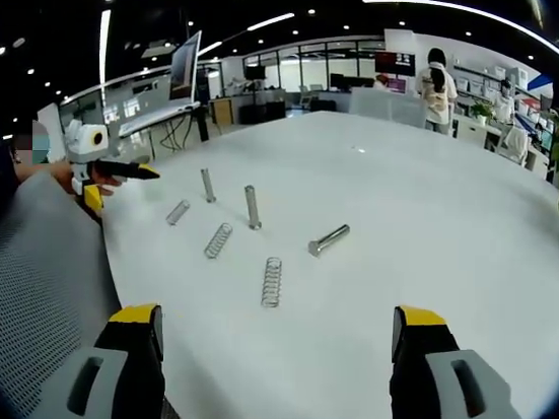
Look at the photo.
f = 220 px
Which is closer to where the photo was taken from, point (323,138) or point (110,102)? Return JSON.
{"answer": "point (323,138)"}

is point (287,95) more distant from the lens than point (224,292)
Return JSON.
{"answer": true}

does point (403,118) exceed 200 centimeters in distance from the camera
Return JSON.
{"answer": false}

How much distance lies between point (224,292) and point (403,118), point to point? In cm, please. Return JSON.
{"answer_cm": 114.3}

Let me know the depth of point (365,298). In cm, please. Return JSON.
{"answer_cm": 17.3}

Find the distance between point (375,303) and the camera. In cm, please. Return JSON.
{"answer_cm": 16.7}

